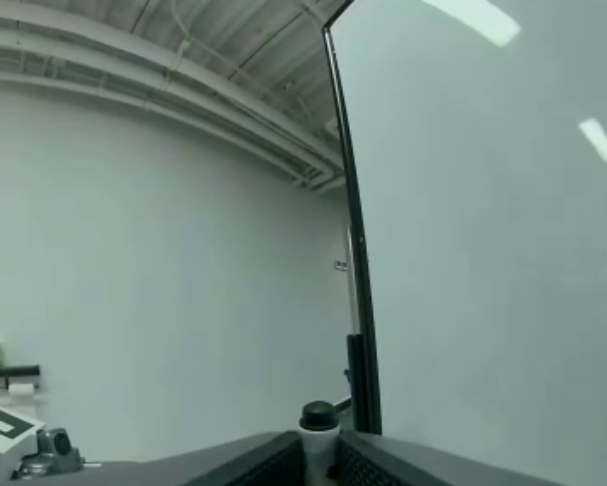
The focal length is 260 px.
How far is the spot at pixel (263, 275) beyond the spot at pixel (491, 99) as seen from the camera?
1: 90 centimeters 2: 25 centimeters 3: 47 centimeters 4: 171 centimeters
4

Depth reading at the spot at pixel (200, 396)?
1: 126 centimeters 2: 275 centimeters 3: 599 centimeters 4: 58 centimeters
1

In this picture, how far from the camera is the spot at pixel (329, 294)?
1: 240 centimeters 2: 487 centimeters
1

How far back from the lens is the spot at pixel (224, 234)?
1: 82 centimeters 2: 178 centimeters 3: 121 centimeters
2

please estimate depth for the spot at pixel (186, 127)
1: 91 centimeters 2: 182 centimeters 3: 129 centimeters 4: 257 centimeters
2

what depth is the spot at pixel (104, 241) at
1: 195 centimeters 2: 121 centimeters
2

